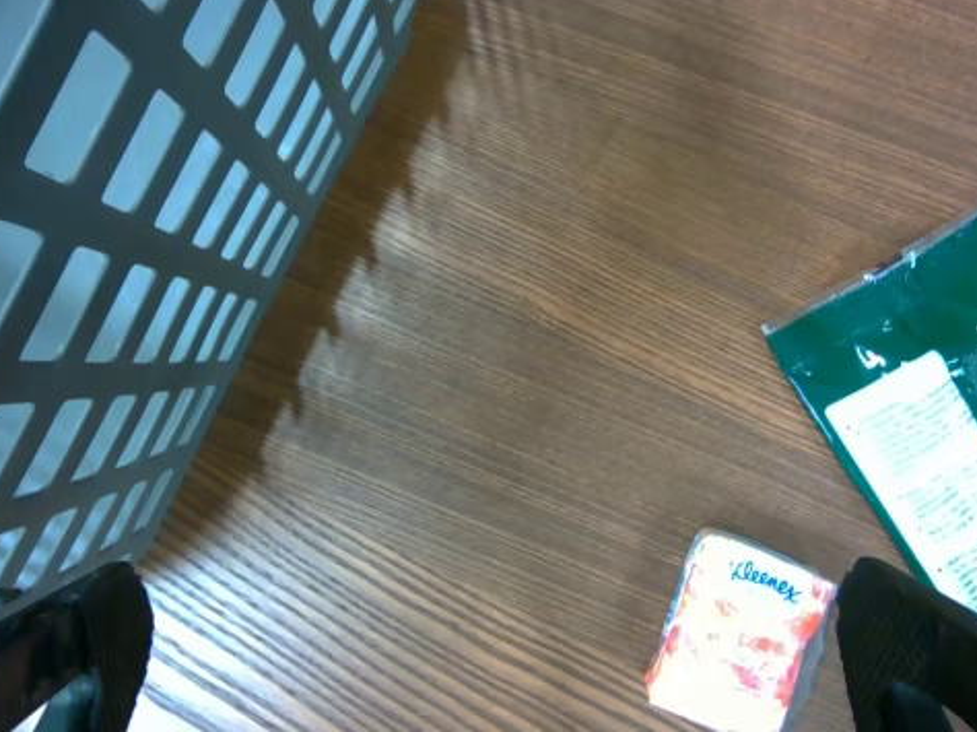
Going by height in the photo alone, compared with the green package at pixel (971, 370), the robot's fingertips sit lower.
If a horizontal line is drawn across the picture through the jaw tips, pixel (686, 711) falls below it.
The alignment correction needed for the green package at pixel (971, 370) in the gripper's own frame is 0.20 meters right and 0.06 meters down.
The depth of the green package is 0.28 meters.
